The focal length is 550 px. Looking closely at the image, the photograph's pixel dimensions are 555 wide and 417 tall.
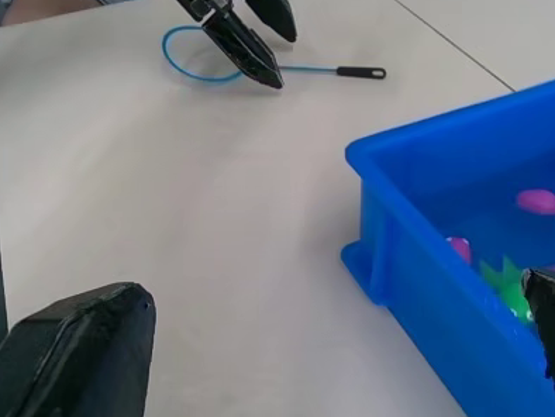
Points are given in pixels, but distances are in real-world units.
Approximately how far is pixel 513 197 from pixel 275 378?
18.0cm

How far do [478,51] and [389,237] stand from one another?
1.082ft

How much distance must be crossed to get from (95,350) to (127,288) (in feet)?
0.065

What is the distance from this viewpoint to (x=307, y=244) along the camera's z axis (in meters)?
0.341

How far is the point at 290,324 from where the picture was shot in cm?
30.0

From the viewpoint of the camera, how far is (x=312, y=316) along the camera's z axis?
30.3 cm

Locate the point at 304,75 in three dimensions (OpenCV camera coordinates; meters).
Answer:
(0.024, -0.114, 0.484)

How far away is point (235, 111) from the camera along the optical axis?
17.87 inches

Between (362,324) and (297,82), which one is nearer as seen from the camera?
(362,324)

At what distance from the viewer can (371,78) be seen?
18.78 inches

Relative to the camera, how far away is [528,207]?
1.069 feet

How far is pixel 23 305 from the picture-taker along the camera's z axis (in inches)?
12.82

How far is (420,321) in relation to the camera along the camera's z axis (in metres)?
0.266

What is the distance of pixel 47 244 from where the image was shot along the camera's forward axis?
0.362 meters

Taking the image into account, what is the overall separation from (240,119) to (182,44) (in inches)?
5.58

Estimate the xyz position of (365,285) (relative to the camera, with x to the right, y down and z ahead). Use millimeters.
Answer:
(49, 43, 302)

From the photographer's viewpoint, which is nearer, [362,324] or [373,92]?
[362,324]

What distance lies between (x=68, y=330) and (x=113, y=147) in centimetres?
37.9

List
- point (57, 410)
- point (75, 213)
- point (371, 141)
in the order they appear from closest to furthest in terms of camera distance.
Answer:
point (57, 410)
point (371, 141)
point (75, 213)

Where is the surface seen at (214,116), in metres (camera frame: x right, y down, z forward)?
(-0.050, -0.073, 0.451)

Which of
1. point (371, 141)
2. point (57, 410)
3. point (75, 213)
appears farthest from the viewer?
point (75, 213)

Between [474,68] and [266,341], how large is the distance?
330 millimetres

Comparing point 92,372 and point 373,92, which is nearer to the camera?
point 92,372
